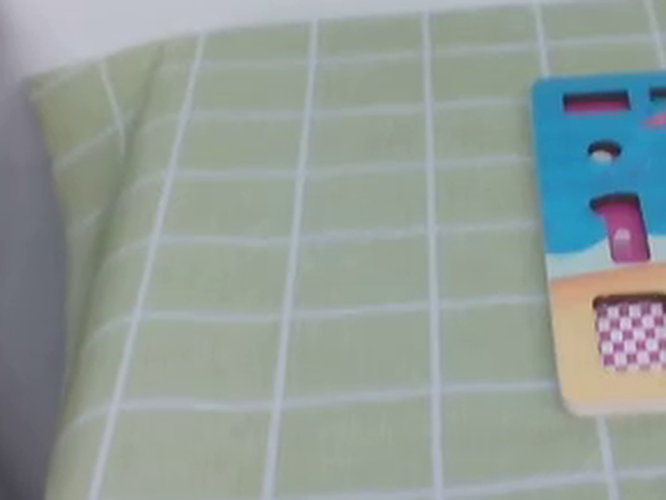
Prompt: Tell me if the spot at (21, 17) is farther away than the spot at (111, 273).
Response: Yes.

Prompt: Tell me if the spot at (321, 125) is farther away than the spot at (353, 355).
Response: Yes.

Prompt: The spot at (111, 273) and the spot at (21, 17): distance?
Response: Approx. 19.7cm.

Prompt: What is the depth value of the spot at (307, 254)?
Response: Approx. 48.6cm.

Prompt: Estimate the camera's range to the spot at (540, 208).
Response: Approx. 49.1cm.

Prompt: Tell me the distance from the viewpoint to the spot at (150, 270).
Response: Approx. 48.9cm.

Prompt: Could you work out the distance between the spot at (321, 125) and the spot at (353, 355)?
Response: Approx. 13.9cm.

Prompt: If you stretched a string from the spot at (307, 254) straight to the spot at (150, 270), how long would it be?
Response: Approx. 5.3cm.

